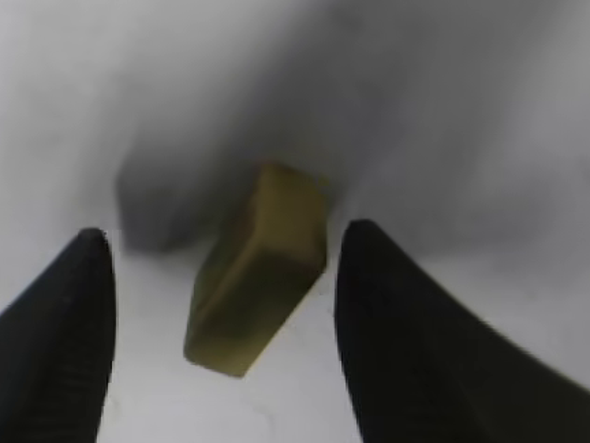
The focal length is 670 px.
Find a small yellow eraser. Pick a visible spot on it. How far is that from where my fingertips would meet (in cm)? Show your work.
Where the fingertips would meet: at (228, 279), depth ~ 12.1 cm
Small yellow eraser: at (268, 256), depth ~ 10.7 cm
Forward = object depth - fingertip depth = 10.7 - 12.1 = -1.4 cm
Right of the fingertips ~ 0.7 cm
Down from the fingertips ~ -0.7 cm
Distance = sqrt(forward**2 + right**2 + down**2) = sqrt((-1.4)**2 + 0.7**2 + (-0.7)**2) = 1.7 cm
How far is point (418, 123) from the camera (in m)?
0.113
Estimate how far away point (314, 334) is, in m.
0.145
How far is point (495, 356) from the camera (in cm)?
7.9
